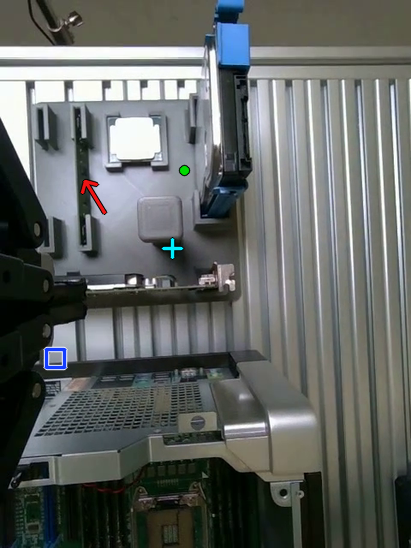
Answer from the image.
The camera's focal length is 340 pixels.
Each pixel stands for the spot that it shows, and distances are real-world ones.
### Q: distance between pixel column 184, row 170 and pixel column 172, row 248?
~8 cm

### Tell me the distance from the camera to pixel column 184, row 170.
~36 cm

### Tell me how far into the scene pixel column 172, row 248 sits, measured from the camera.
~36 cm

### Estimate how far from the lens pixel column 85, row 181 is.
~34 cm

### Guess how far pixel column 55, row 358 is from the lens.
~35 cm

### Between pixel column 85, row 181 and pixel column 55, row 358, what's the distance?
~19 cm

